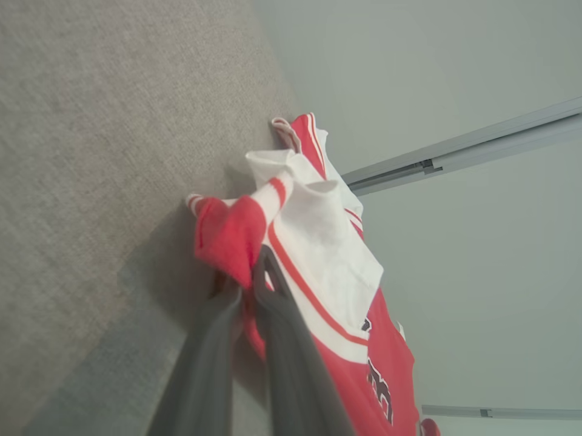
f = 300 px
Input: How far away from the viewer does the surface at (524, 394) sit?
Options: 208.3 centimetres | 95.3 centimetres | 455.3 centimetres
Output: 95.3 centimetres
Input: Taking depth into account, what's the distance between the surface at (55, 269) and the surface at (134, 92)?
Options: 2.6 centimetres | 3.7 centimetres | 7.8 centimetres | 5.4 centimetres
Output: 7.8 centimetres
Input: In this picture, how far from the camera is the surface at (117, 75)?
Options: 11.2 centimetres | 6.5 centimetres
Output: 11.2 centimetres
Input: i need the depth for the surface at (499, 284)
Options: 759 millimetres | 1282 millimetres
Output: 759 millimetres
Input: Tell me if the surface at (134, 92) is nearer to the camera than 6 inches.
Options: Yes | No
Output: Yes
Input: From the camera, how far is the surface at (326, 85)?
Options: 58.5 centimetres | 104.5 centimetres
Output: 58.5 centimetres
